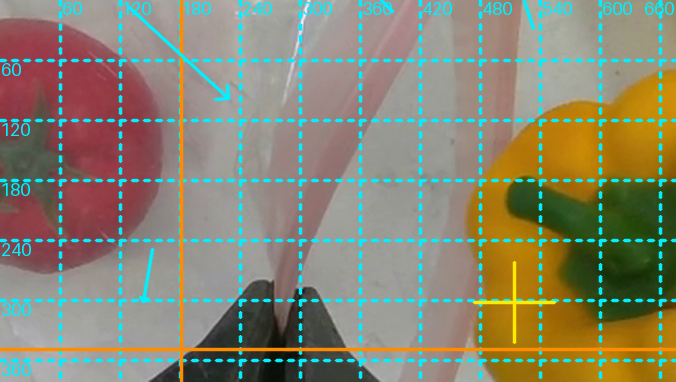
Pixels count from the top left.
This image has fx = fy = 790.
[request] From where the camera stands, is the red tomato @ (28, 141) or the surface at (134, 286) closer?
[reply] The red tomato @ (28, 141) sits closer.
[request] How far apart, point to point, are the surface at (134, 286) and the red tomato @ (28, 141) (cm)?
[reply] The distance is about 10 cm.
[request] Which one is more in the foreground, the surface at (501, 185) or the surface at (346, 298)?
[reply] The surface at (501, 185).
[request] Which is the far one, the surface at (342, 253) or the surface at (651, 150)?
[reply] Probably the surface at (342, 253).
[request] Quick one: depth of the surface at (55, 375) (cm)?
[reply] Roughly 31 cm from the viewpoint.
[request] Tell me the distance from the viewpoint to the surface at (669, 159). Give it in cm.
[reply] The camera is 14 cm from the surface at (669, 159).
